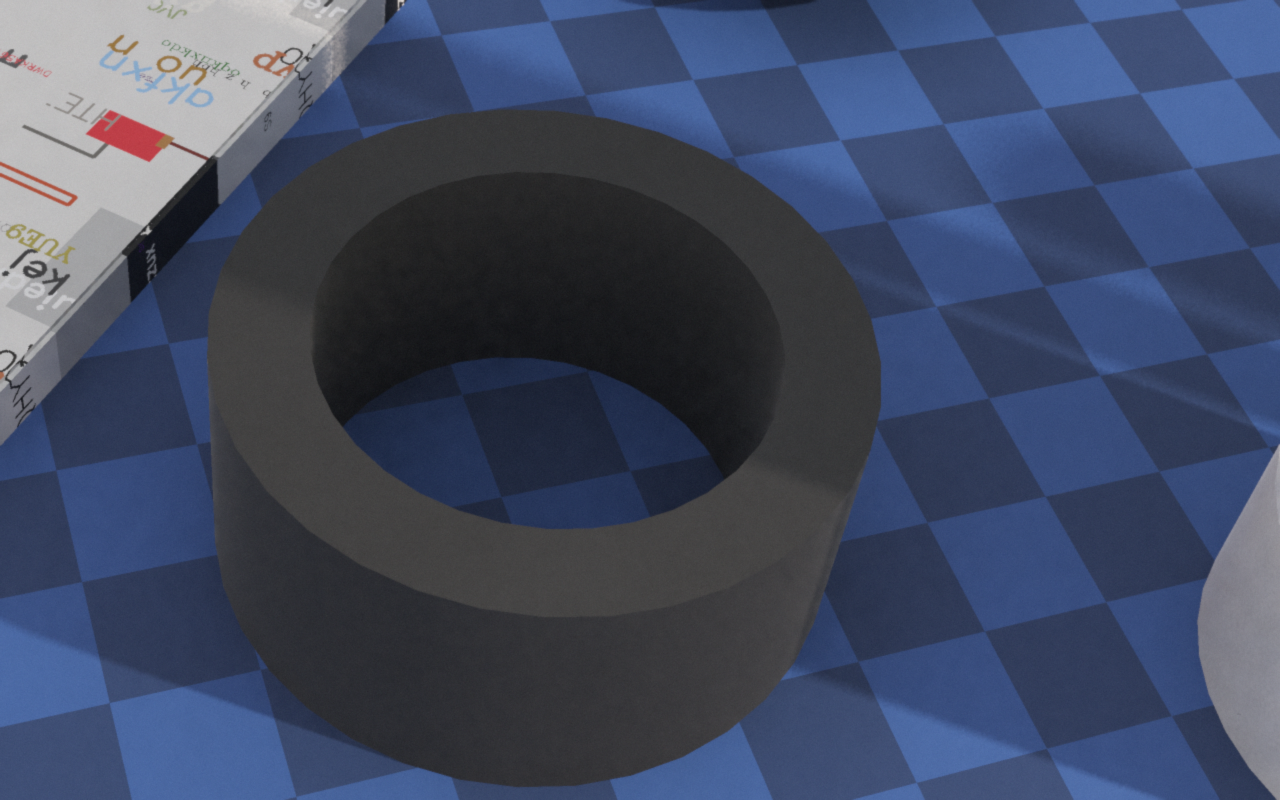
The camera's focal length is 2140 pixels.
What gripper opening do I need for the roll of tape seen at x=574, y=284? Tell me briefly.
Approximately 102 millimeters.

Please tell me the depth of the roll of tape seen at x=574, y=284 as seen from the camera. Tell me briefly.
386 millimeters from the camera.

